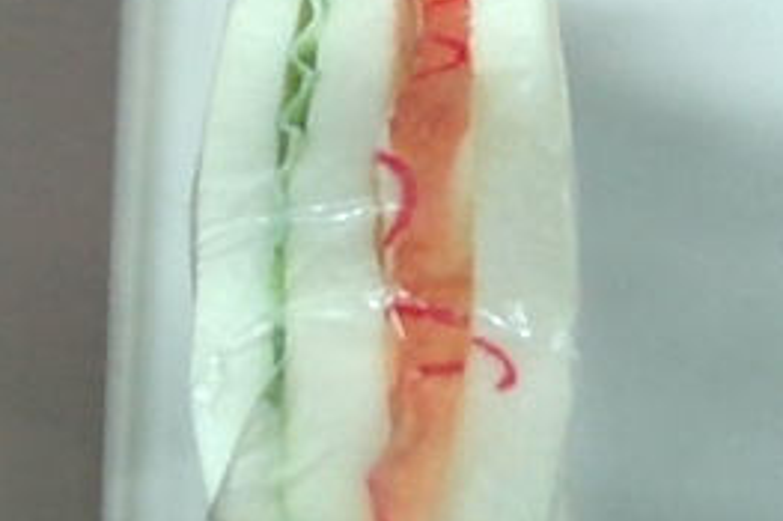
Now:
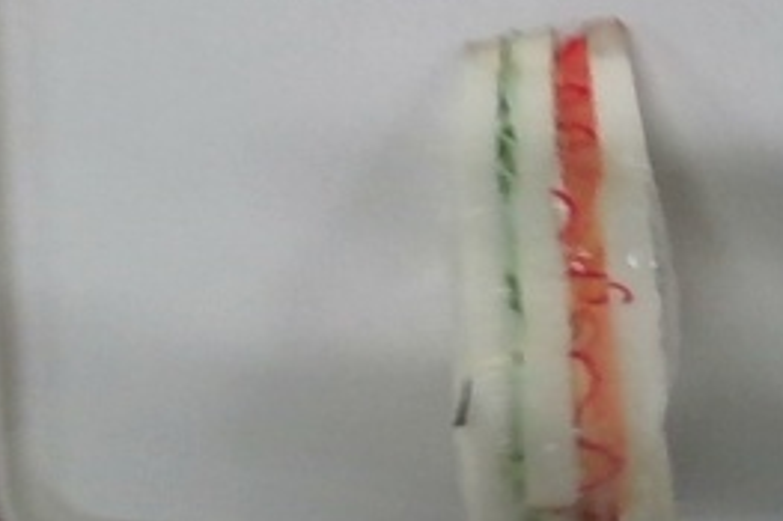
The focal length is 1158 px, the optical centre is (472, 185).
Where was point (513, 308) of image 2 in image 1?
moved
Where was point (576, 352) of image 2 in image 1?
moved
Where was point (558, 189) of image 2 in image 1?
moved
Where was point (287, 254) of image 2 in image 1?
hidden
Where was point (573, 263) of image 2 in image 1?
moved
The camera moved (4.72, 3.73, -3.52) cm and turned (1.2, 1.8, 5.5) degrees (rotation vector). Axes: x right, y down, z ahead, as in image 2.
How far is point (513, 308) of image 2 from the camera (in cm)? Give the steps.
Same point in image 1: it moved, so can't triangulate
Estimated depth: about 27.4 cm
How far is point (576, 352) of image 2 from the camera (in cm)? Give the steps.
Same point in image 1: it moved, so can't triangulate
Estimated depth: about 26.9 cm
